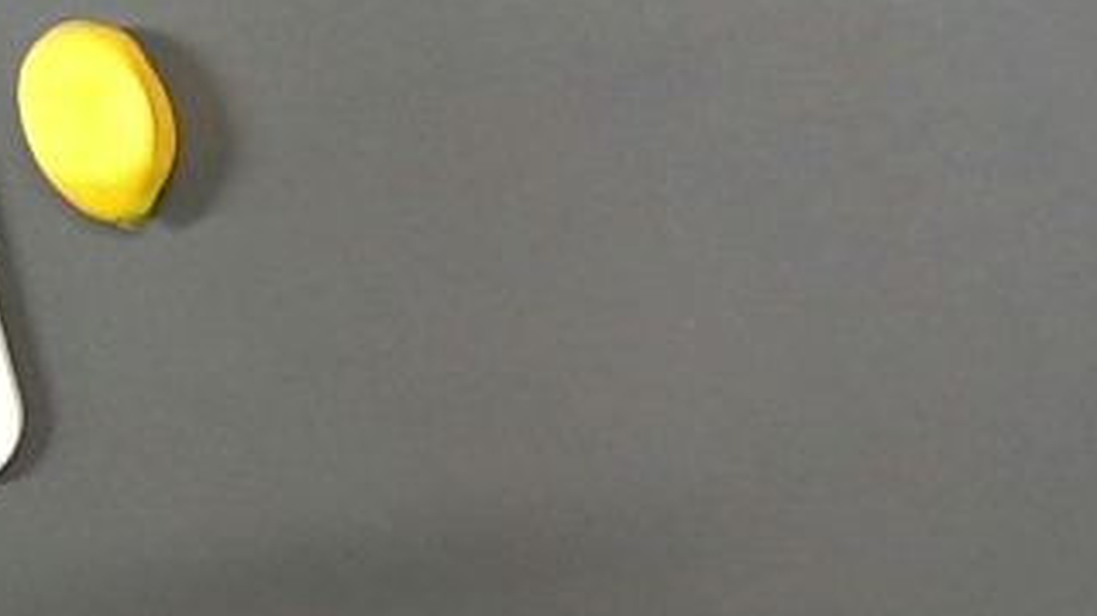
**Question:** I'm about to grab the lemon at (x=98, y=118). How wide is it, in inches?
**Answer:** 2.3 inches

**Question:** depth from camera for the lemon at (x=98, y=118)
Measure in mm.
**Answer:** 544 millimetres

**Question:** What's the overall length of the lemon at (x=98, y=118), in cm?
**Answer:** 8.5 centimetres

